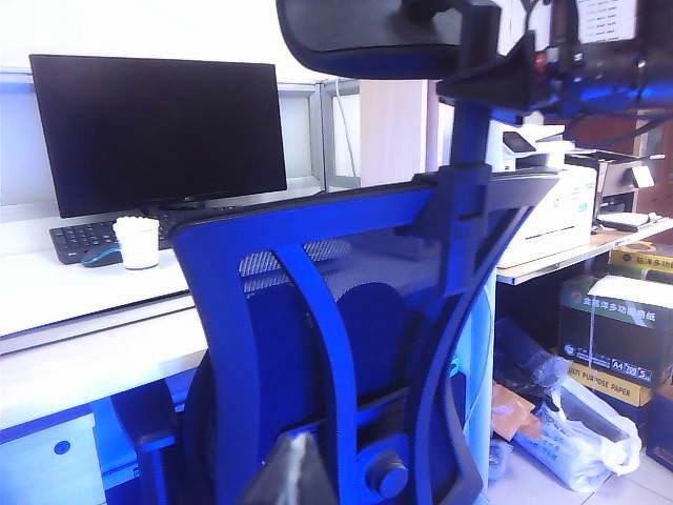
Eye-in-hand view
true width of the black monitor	304 mm
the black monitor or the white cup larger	The black monitor
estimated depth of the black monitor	1025 mm
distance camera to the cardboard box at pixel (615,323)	1406 mm
